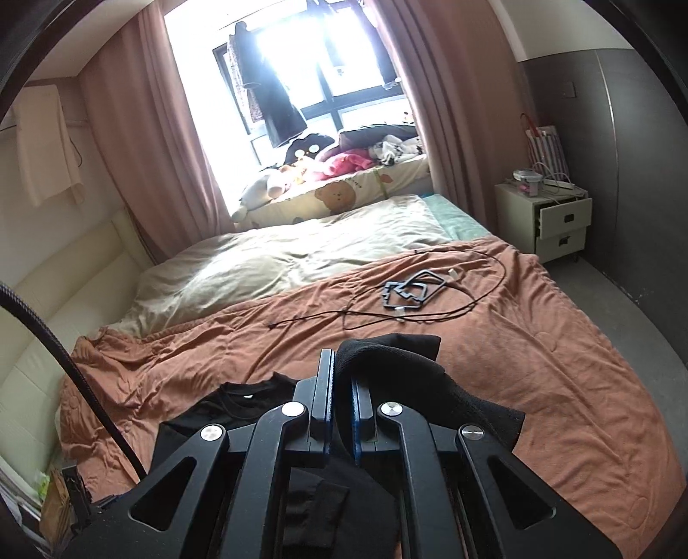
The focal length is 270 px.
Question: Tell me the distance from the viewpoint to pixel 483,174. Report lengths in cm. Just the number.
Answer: 133.0

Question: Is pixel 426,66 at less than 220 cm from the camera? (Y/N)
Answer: Y.

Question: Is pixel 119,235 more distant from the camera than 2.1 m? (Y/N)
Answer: N.

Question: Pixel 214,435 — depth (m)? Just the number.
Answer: 0.065

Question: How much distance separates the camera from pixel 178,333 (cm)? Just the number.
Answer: 86.3

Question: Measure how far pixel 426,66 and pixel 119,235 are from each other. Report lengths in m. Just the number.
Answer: 2.114

